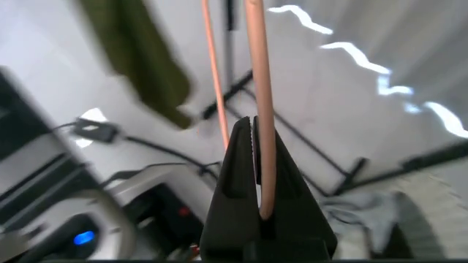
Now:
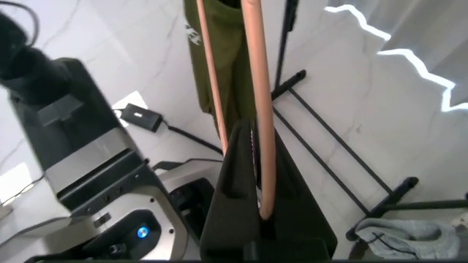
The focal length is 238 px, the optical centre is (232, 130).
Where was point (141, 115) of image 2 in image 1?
[94, 128]
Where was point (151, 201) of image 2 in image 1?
[91, 203]
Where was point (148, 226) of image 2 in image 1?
[91, 230]
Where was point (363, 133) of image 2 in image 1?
[315, 122]
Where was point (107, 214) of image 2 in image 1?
[43, 224]
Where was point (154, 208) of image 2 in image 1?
[94, 210]
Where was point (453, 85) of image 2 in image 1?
[389, 71]
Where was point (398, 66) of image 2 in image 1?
[339, 59]
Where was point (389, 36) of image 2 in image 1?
[330, 31]
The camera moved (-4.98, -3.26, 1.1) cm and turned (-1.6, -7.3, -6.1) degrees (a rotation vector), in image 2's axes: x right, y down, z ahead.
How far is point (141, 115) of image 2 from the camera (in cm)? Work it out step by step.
Same point in image 1: (94, 128)
Lens distortion: small
With the camera's turn undone = (94, 128) rotated by (1.6, 7.3, 6.1) degrees = (133, 109)
Disparity in x = 133 − 141 = -8 px, too small to triangulate
Depth by eye ≈ 127.3 cm
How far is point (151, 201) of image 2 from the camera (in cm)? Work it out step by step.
Same point in image 1: (91, 203)
Lens distortion: small
With the camera's turn undone = (91, 203) rotated by (1.6, 7.3, 6.1) degrees = (124, 179)
Disparity in x = 124 − 151 = -27 px
Pixels from centre = 124 − 232 = -108 px
Depth = (focal length × move right − pixels from centre × move ahead) ÷ disparity = (238 × (-4.98) − (-108) × 1.1) ÷ (-27) = (-1185.24 − (-118.8)) ÷ (-27) = -1066.44 ÷ (-27) = 39.5 cm
